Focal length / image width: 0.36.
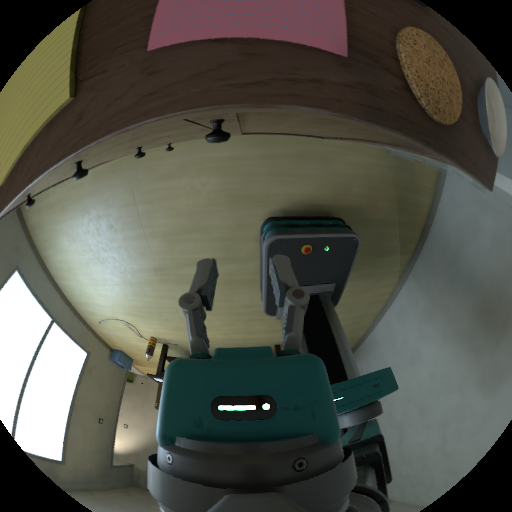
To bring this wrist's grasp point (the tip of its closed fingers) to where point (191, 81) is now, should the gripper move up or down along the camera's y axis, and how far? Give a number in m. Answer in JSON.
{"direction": "up", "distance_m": 0.116}

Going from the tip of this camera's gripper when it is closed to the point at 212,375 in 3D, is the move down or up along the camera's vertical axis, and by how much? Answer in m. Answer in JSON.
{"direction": "down", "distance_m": 0.025}

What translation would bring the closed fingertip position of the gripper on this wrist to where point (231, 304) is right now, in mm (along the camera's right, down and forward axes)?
(-183, 366, 1265)

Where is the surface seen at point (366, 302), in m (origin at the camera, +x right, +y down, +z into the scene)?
(1.085, 0.457, 1.533)

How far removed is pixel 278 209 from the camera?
95.9 centimetres

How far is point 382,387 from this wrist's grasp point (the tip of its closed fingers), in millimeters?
558

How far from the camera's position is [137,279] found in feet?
3.907

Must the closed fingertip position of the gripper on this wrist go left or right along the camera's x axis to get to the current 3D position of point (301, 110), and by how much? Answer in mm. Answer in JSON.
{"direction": "right", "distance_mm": 36}

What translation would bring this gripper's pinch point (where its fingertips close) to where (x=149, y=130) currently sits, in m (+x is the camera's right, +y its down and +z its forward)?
(-0.125, -0.169, 0.044)

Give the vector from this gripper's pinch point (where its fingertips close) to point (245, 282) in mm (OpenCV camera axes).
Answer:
(-64, 171, 1135)

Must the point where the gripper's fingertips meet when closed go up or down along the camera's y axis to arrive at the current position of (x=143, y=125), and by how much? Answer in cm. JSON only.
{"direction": "up", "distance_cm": 9.7}

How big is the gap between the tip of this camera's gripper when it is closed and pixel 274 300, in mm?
894

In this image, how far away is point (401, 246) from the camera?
1159mm

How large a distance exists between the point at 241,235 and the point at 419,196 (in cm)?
132.1

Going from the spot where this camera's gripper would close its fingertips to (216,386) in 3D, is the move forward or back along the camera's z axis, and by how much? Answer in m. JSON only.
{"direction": "back", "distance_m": 0.074}

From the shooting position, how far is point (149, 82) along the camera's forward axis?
0.063 m

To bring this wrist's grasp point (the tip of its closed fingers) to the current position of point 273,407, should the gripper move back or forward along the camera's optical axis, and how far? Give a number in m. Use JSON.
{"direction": "back", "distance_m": 0.080}

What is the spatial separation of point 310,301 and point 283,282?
88.4cm

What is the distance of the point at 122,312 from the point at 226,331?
3.563 ft

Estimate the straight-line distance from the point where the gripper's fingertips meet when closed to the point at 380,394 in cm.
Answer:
54.8
